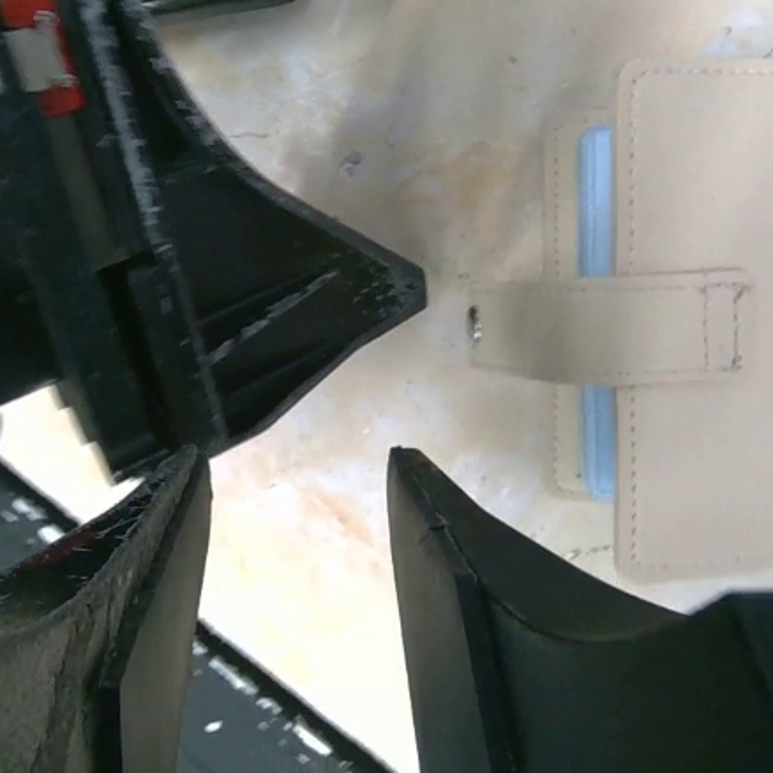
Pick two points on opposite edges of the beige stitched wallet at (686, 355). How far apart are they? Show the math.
Physical size ≈ 10.3 cm
Edge pixels: (681, 575), (694, 60)
Apparent size = √((694 − 681)² + (575 − 60)²) = 515 px
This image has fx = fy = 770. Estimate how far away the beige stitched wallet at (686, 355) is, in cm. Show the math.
Distance from the camera = focal length × physical size ÷ apparent size = 770 × 10.3 ÷ 515 = 15.4 cm
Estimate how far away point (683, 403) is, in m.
0.153
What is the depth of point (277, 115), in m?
0.244
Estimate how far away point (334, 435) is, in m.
0.245
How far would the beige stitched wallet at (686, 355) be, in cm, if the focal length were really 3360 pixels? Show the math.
Distance from the camera = focal length × physical size ÷ apparent size = 3360 × 10.3 ÷ 515 = 67.2 cm
